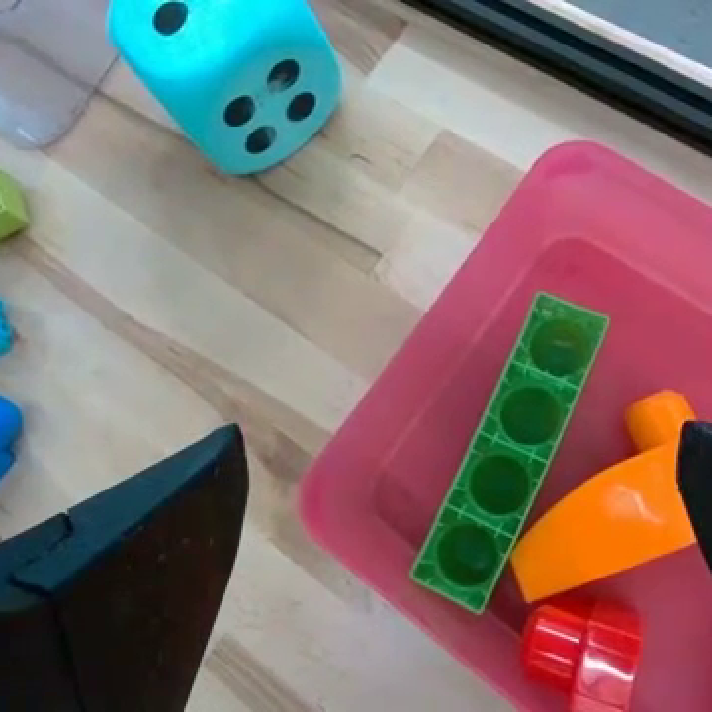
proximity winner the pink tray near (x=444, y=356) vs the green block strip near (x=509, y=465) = The green block strip.
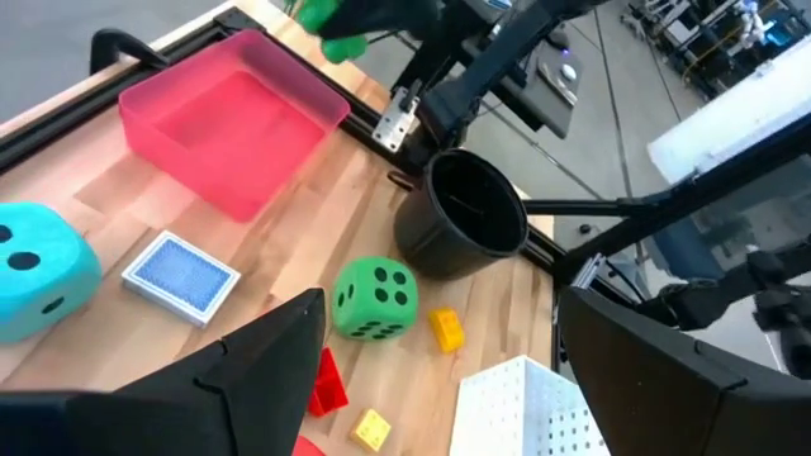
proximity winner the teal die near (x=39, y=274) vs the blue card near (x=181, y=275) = The teal die.
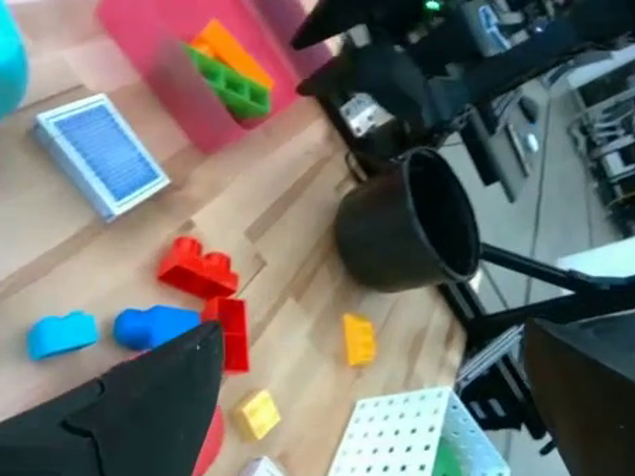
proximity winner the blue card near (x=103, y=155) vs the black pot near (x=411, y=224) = The blue card.
